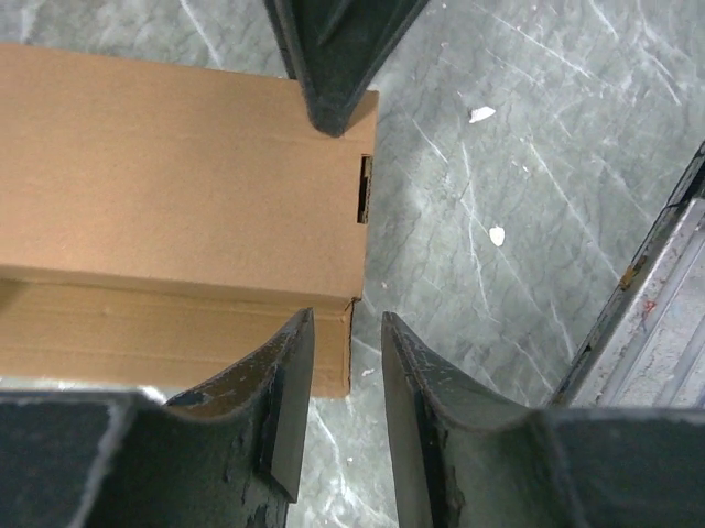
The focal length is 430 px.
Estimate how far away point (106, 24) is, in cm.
23.2
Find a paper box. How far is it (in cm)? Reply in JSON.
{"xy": [176, 176], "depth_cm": 17.2}
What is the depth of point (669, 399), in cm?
23.4
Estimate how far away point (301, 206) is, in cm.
17.5
